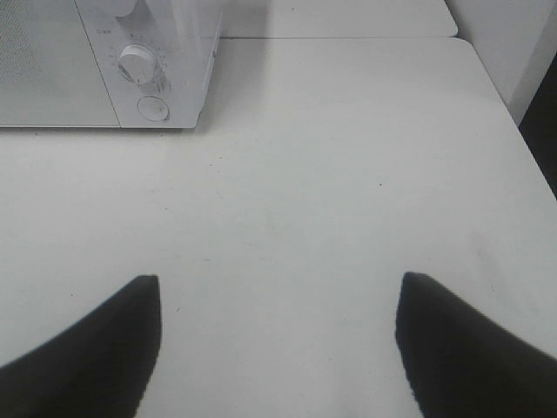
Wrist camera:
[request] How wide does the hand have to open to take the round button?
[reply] 1.4 inches
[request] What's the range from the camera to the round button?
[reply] 20.2 inches
